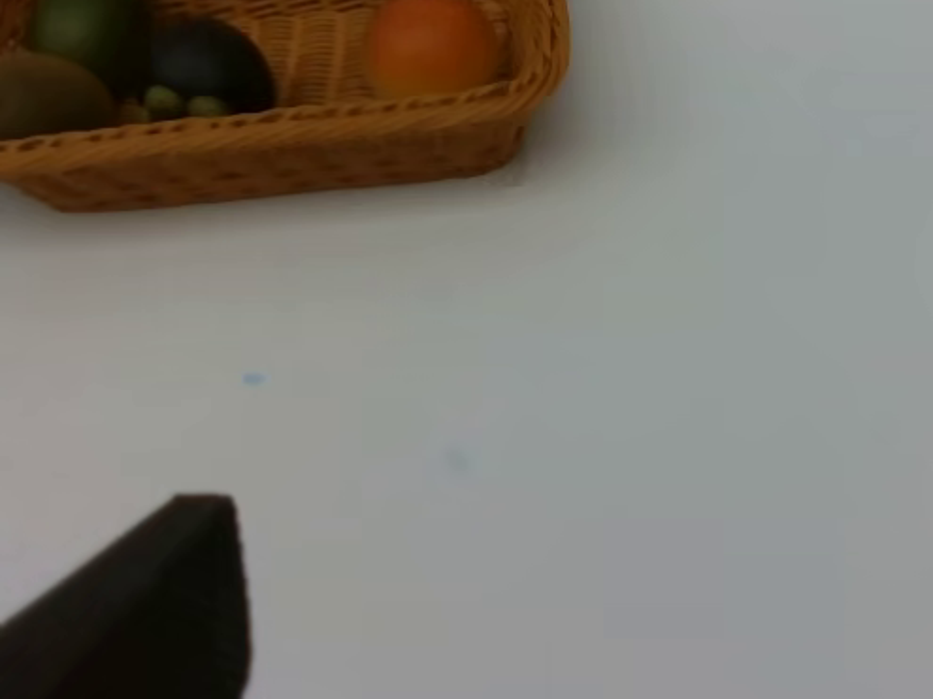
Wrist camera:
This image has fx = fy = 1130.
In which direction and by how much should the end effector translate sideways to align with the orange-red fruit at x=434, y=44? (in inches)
left: 3.2 inches
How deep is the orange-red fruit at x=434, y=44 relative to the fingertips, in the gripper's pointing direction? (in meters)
approx. 0.441 meters
